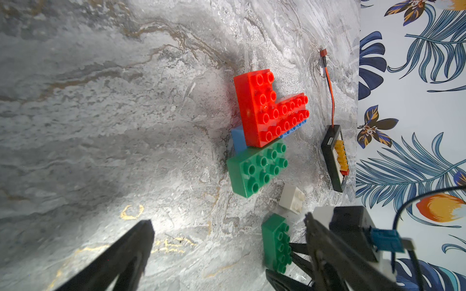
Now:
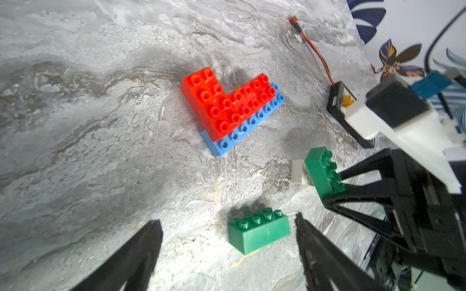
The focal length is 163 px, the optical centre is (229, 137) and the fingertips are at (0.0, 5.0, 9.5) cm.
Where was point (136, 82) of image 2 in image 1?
[175, 42]
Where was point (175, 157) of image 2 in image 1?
[189, 143]
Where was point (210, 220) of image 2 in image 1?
[203, 223]
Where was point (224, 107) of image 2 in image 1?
[273, 116]
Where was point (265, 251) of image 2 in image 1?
[240, 266]
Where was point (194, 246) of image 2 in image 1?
[179, 248]
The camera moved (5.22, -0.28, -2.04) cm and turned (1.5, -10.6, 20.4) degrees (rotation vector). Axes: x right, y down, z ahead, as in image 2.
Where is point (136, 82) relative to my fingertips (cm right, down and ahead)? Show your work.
In image 1: (175, 42)
Lens distortion: small
Without the rotation = (175, 42) rotated by (-1.5, 10.6, -20.4) degrees = (180, 71)
Parallax in x = 180 - 136 = 44 px
Pixels from centre = 180 - 229 = -49 px
Depth = (focal length * move right - pixels from centre * move ahead) / parallax = (163 * 5.22 - (-49) * (-2.04)) / 44 = (850.86 - 99.96) / 44 = 750.9 / 44 = 17.1 cm
Right of the camera ~ -9.8 cm
Down from the camera ~ -5.4 cm
Offset = (right, down, depth) - fingertips = (-9.8, -5.4, 17.1) - (0.0, 5.0, 9.5) = (-9.8, -10.4, 7.6) cm
Is that point where the fingertips would close? no
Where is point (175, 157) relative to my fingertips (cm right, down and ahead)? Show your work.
In image 1: (189, 143)
Lens distortion: small
Without the rotation = (189, 143) rotated by (-1.5, 10.6, -20.4) degrees = (224, 155)
Parallax in x = 224 - 175 = 49 px
Pixels from centre = 224 - 229 = -5 px
Depth = (focal length * move right - pixels from centre * move ahead) / parallax = (163 * 5.22 - (-5) * (-2.04)) / 49 = (850.86 - 10.2) / 49 = 840.66 / 49 = 17.2 cm
Right of the camera ~ -5.7 cm
Down from the camera ~ 1.9 cm
Offset = (right, down, depth) - fingertips = (-5.7, 1.9, 17.2) - (0.0, 5.0, 9.5) = (-5.7, -3.1, 7.7) cm
Is that point where the fingertips would close? no
